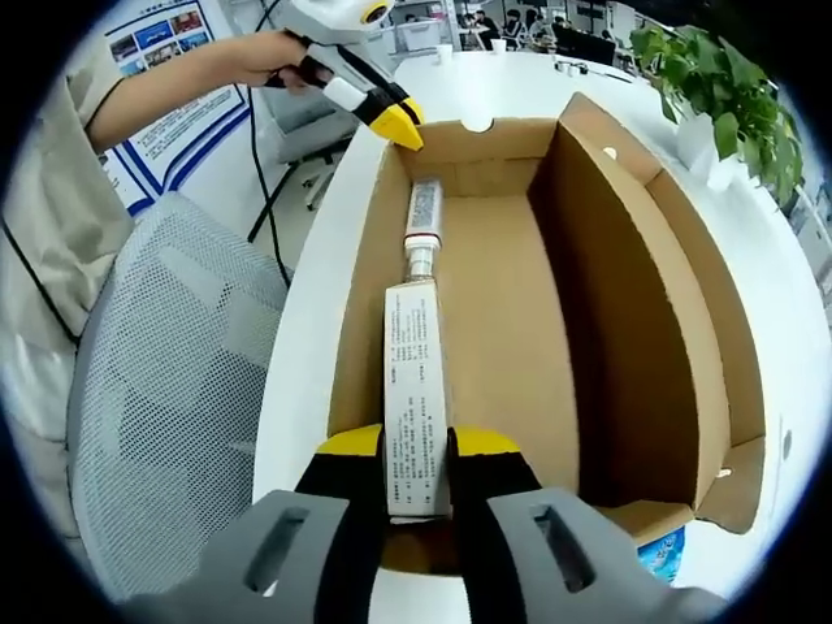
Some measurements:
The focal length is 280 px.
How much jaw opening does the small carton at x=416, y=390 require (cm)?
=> I'd put it at 2.7 cm.
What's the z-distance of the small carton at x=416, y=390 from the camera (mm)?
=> It's roughly 116 mm from the lens.
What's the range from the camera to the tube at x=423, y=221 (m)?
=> Somewhere near 0.218 m.
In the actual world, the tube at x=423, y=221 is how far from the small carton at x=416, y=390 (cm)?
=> Roughly 14.7 cm in a straight line.
